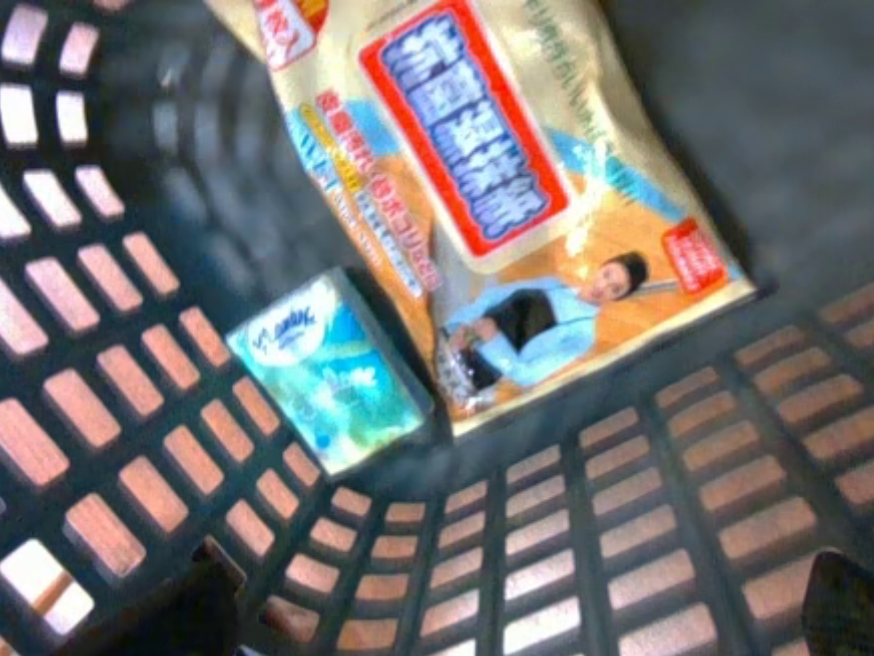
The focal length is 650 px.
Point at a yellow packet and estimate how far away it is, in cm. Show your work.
Pixel: (494, 171)
Endpoints: (342, 225), (623, 69)
Apparent size = √((623 - 342)² + (225 - 69)²) = 321 px
Actual size ≈ 11.8 cm
Depth = focal length × actual size / apparent size = 650 × 11.8 / 321 = 23.9 cm
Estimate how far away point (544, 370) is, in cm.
26.1
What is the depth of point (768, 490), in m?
0.194
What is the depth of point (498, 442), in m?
0.295
